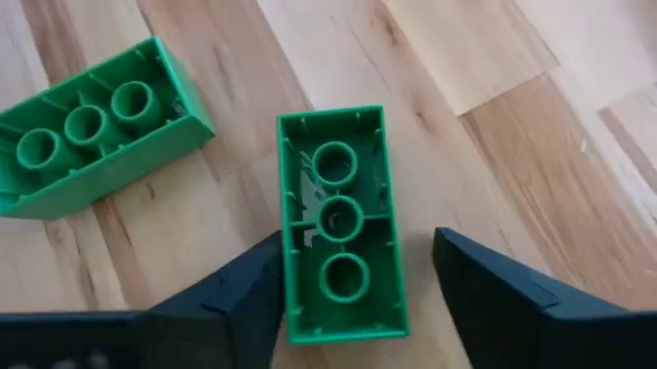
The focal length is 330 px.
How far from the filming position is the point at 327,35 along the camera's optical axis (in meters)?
0.128

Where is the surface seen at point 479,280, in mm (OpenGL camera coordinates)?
(34, -22, -78)

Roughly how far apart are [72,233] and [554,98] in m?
0.181

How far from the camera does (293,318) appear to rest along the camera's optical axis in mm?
86

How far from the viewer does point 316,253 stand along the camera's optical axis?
10.4 cm

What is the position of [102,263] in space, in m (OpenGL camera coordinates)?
(-0.082, -0.028, -0.116)

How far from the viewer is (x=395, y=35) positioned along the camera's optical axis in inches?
5.01

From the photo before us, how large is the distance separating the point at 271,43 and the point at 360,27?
35 mm

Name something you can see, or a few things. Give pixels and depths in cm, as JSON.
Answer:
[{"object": "upturned green block", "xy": [339, 221], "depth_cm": 10.2}]

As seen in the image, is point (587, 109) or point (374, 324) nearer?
point (374, 324)

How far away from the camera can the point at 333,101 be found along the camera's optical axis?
0.405 ft

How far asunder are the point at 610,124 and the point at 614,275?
0.172 feet

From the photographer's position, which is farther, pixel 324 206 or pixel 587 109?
pixel 587 109

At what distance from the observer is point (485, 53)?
124 mm

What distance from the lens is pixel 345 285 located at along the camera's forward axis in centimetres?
9.9

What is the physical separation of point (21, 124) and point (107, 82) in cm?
2.9

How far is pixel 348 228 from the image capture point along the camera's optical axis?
0.335 feet
